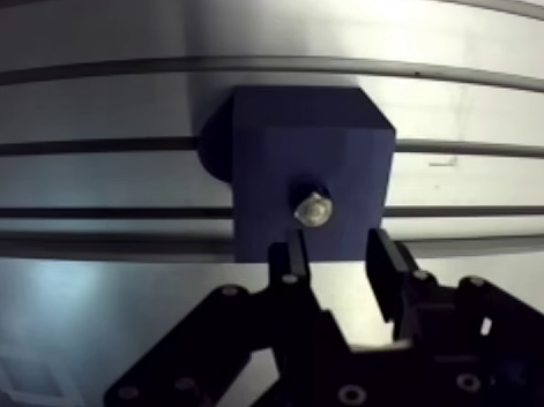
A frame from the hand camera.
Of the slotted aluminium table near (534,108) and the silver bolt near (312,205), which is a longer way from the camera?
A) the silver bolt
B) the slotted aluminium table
B

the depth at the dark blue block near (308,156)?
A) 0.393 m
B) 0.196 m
B

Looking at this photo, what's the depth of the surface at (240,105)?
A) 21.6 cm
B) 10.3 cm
A

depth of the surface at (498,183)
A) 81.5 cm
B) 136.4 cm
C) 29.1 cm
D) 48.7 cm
C

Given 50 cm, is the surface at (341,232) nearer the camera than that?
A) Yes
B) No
A

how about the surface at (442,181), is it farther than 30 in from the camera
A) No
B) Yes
A

